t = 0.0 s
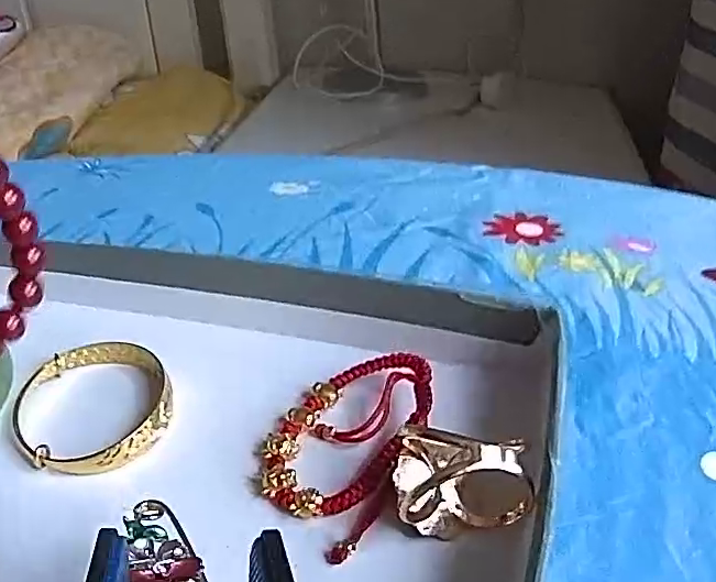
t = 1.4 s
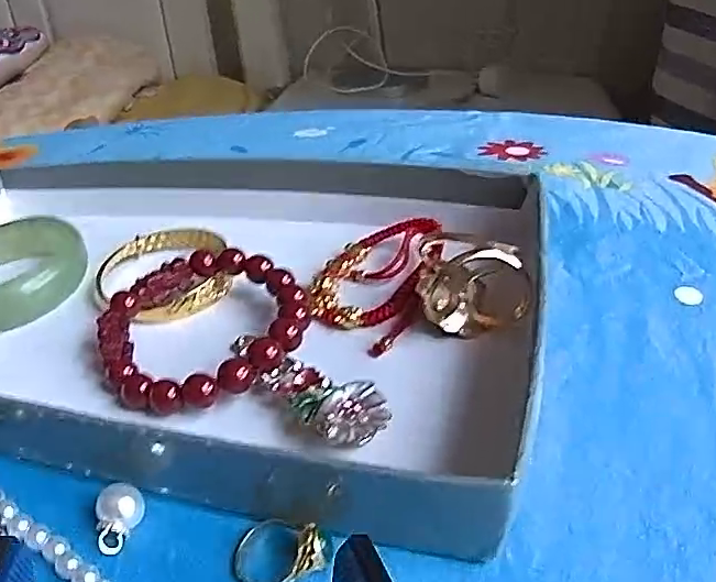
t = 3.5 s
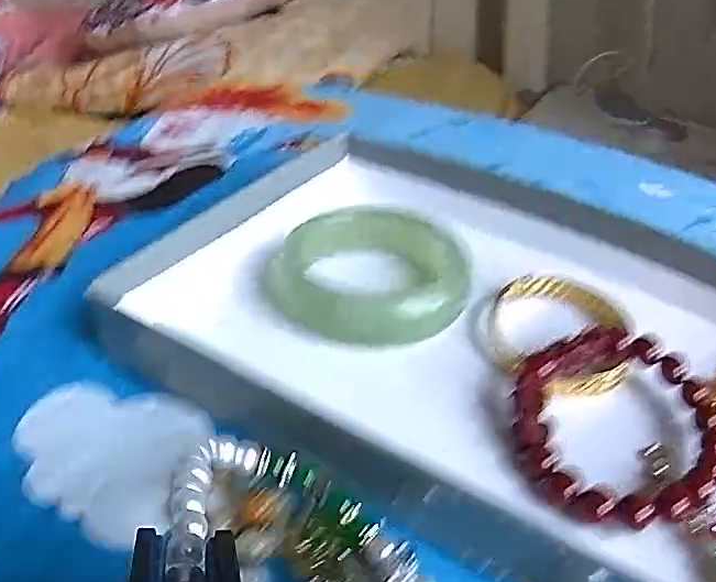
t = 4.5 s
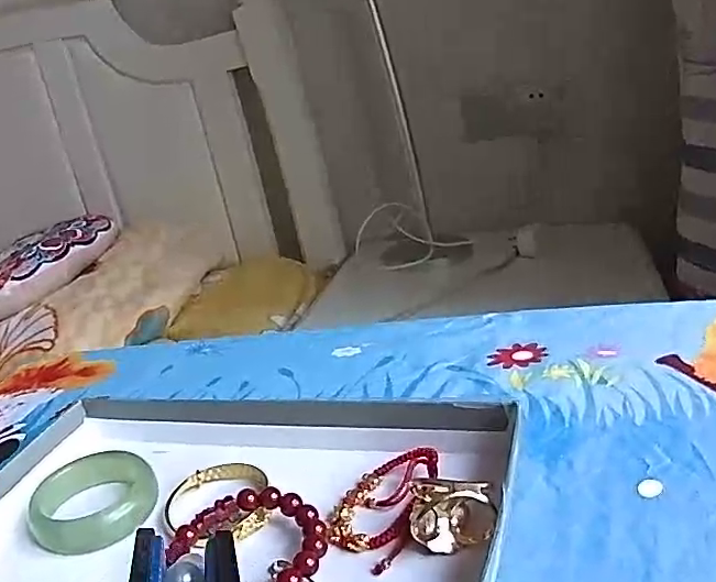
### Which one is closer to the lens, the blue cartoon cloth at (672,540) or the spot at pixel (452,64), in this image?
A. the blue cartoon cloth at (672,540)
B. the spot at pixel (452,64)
A

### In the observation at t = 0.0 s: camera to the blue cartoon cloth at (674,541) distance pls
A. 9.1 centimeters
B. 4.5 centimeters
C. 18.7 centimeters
C

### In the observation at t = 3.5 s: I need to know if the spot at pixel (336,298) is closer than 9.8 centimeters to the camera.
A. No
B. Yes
A

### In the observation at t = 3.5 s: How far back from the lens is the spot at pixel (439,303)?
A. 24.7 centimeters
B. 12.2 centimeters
A

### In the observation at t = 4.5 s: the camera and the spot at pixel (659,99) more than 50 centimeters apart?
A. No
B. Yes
B

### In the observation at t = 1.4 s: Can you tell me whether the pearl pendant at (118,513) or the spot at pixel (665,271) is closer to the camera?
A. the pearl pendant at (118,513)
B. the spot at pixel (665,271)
A

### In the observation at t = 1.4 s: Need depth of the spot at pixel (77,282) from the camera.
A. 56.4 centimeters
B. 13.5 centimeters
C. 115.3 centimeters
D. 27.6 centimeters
D

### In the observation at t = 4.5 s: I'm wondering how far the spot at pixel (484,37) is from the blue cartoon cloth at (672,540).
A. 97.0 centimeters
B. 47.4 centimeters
A

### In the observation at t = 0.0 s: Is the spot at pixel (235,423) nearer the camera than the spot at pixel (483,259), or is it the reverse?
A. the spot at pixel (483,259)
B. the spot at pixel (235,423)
B

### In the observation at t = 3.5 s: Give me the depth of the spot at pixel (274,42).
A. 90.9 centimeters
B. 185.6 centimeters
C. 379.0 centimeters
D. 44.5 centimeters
A

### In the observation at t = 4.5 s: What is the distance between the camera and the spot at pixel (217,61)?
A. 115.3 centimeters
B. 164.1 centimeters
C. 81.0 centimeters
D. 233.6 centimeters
A

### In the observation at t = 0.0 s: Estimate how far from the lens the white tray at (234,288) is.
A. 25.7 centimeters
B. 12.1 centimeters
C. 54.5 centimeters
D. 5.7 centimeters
A

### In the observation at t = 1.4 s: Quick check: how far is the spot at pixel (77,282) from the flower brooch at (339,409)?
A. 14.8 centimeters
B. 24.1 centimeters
A

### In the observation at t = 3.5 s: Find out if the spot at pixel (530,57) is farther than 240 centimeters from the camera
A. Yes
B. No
B

